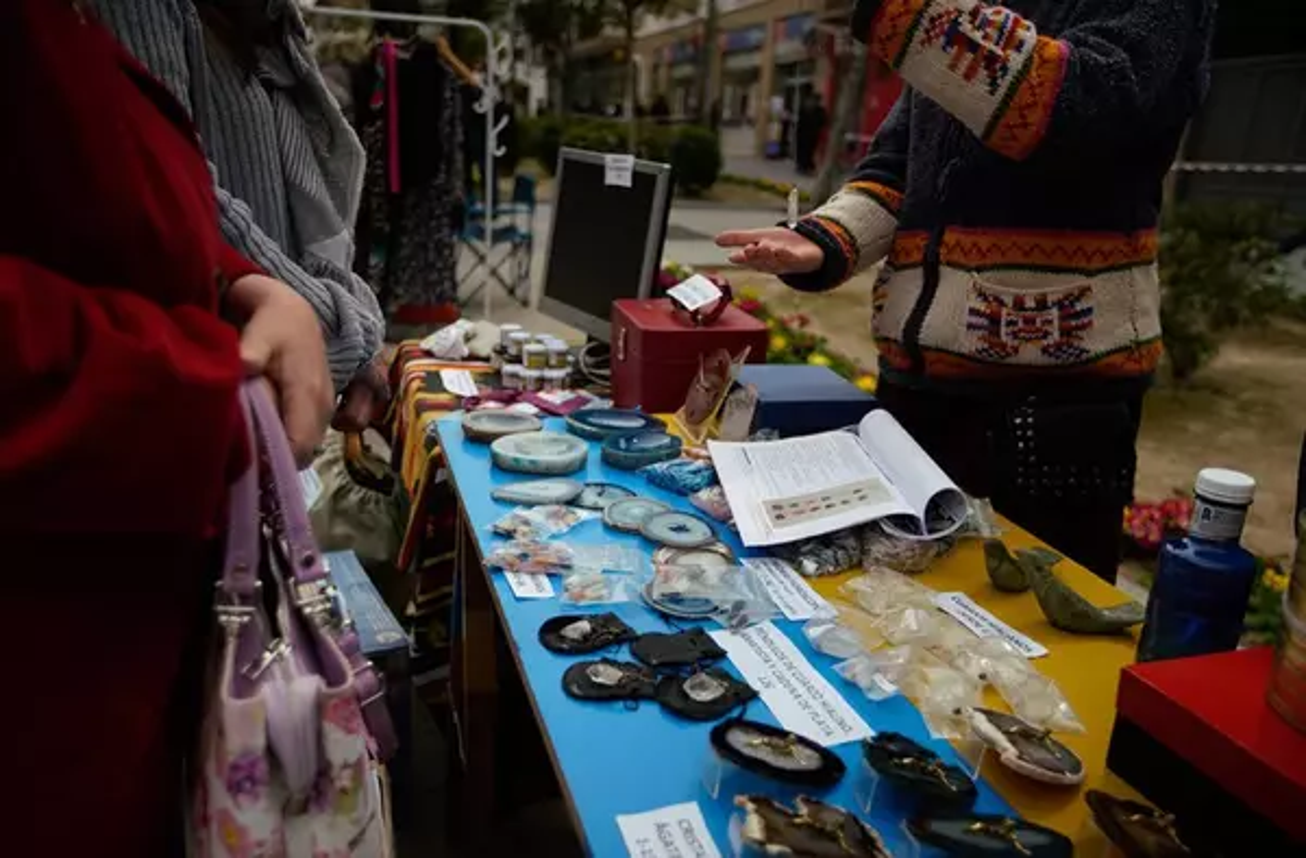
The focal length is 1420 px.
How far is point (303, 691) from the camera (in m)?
1.135
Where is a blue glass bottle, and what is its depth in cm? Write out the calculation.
Location: (1202, 575)
Edge pixels: (1178, 656), (1235, 471)
Apparent span = sqrt((1235 - 1178)^2 + (656 - 471)^2) = 194 px
Physical span: about 18.0 cm
Distance = focal length * physical span / apparent span = 1420 * 18.0 / 194 = 131.8 cm
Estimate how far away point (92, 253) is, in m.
1.064
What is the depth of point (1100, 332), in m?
1.738
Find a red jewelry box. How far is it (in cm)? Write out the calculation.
Location: (671, 351)
Edge pixels: (612, 366), (765, 325)
Apparent span = sqrt((765 - 612)^2 + (366 - 325)^2) = 158 px
Physical span: about 24.9 cm
Distance = focal length * physical span / apparent span = 1420 * 24.9 / 158 = 223.8 cm
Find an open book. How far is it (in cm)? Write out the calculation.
Location: (836, 484)
Edge pixels: (721, 482), (960, 491)
Apparent span = sqrt((960 - 721)^2 + (491 - 482)^2) = 239 px
Physical span: about 29.0 cm
Distance = focal length * physical span / apparent span = 1420 * 29.0 / 239 = 172.3 cm
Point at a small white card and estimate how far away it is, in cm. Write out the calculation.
Location: (793, 687)
Edge pixels: (710, 632), (856, 739)
Apparent span = sqrt((856 - 710)^2 + (739 - 632)^2) = 181 px
Physical span: about 17.7 cm
Distance = focal length * physical span / apparent span = 1420 * 17.7 / 181 = 138.9 cm
